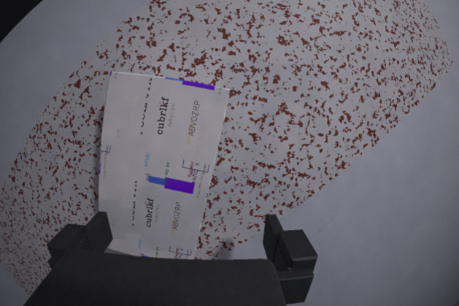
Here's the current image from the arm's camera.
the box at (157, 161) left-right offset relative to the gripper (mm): 15 to the left
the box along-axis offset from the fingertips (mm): 6
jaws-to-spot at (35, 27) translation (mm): 152 to the left / 175 up / 41 forward
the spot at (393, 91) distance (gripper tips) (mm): 219
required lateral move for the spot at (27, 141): left
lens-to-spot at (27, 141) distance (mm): 161
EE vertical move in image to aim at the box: up
